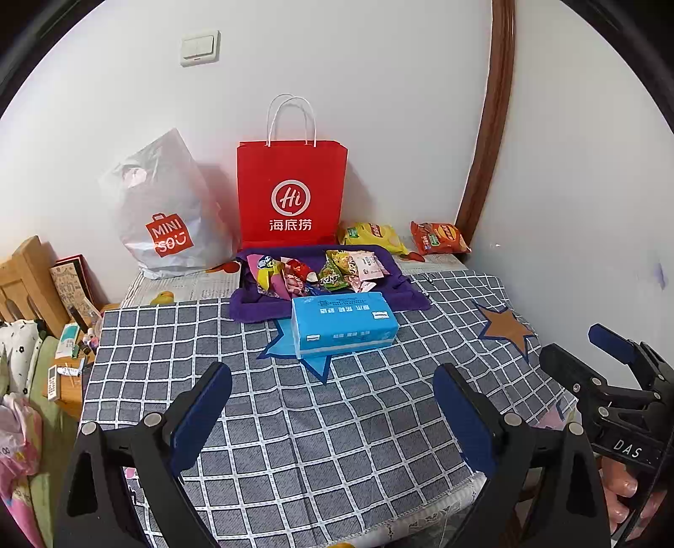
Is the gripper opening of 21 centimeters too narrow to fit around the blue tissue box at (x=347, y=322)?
no
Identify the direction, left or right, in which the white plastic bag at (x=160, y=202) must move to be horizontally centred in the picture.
right
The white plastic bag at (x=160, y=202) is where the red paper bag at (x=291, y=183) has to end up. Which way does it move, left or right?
left
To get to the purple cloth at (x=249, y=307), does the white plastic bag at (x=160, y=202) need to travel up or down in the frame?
down
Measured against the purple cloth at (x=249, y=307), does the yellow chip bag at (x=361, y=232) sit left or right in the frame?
right
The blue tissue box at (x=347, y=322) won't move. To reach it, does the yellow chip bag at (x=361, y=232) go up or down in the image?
down
